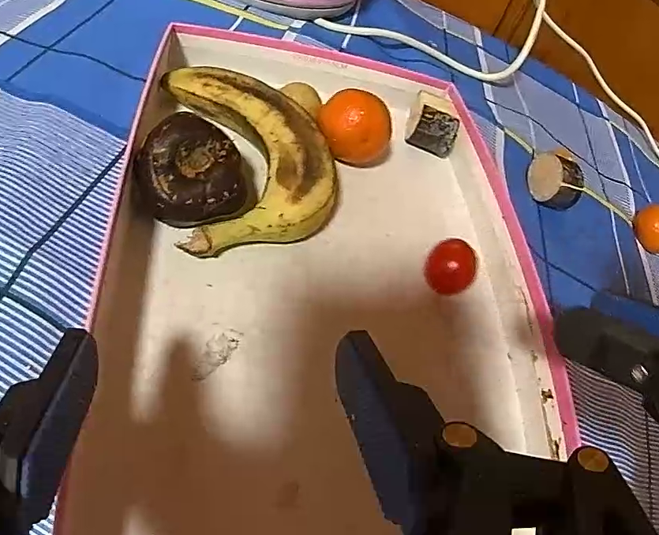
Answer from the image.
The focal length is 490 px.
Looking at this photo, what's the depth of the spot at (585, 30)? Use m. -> 0.469
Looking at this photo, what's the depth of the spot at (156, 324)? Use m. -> 0.172
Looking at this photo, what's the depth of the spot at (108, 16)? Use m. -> 0.278
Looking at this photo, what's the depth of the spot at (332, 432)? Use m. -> 0.175
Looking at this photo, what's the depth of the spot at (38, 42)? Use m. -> 0.243
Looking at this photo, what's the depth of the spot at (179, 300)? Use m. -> 0.182
